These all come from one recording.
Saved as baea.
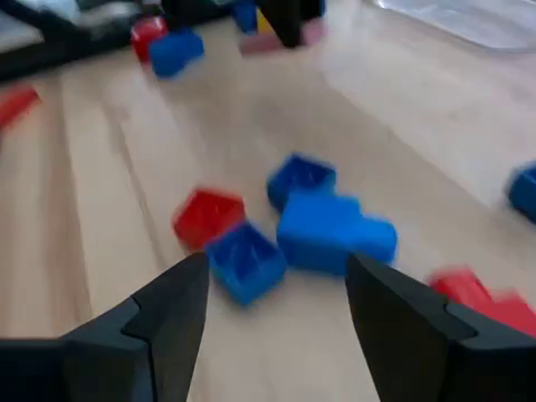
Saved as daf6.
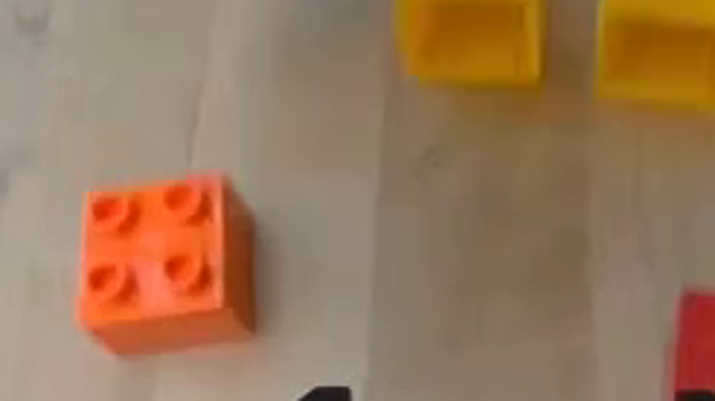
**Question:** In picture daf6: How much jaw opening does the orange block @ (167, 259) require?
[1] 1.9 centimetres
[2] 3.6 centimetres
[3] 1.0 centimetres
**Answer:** 2

